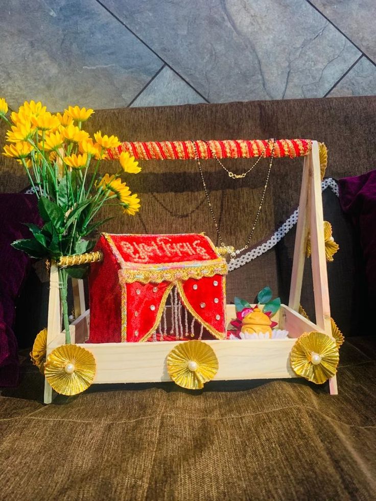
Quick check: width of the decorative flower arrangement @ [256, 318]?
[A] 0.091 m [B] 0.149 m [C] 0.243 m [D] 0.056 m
A
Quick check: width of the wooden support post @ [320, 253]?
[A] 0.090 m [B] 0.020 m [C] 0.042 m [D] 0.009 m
B
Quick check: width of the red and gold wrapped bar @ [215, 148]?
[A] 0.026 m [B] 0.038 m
A
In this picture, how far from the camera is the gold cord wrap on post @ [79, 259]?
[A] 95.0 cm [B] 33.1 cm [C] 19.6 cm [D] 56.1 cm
A
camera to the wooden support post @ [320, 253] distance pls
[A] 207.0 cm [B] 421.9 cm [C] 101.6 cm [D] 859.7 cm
C
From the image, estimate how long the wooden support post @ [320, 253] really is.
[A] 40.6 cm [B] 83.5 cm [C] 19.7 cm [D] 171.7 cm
A
